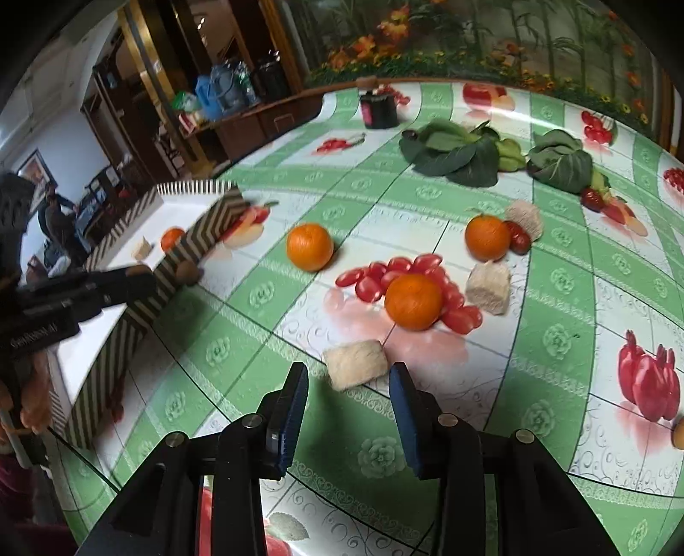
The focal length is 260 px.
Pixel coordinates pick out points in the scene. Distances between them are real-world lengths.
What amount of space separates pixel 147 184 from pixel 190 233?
3782 mm

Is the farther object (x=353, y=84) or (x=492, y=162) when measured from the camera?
(x=353, y=84)

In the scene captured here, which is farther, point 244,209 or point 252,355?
point 244,209

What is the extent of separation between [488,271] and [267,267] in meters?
0.161

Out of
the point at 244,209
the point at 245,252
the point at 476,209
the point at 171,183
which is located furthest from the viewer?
the point at 171,183

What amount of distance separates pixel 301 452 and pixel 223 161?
2226 millimetres

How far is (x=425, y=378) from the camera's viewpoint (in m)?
0.128

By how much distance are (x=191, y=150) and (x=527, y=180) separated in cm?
231.0

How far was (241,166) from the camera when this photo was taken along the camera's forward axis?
0.379 metres

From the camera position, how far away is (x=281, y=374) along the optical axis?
0.488 feet

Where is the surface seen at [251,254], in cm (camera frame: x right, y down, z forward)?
(-8.2, -4.5, 22.3)

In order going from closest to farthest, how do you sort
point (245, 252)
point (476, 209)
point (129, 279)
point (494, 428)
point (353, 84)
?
point (494, 428)
point (129, 279)
point (476, 209)
point (245, 252)
point (353, 84)

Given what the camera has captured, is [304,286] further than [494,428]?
Yes

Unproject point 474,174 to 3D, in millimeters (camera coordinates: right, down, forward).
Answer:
(132, -131, 219)

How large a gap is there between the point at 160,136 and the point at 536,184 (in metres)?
4.644

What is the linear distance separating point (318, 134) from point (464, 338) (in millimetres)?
425

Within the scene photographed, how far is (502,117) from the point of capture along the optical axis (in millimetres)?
287

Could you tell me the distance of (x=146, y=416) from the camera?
5.74 inches

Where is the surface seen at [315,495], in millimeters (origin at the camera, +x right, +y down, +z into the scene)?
(-14, 93, 103)

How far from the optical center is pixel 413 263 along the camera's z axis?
17.3 centimetres

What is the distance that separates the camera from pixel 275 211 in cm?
25.6

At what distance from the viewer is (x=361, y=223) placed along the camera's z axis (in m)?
0.211

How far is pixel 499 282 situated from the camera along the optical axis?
12.3 centimetres
